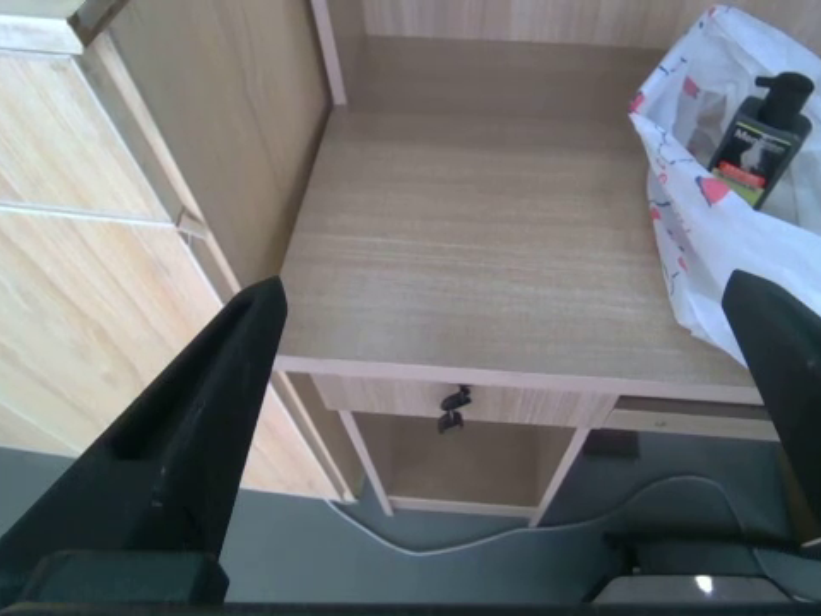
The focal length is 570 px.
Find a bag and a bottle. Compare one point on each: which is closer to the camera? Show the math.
Bag: at (714, 230), depth ≈ 43.9 cm
Bottle: at (767, 134), depth ≈ 48.4 cm
Depths: 43.9 < 48.4
Closer to the camera: bag
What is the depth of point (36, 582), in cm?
6.5
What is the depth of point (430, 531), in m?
1.07
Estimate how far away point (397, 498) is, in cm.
99.3
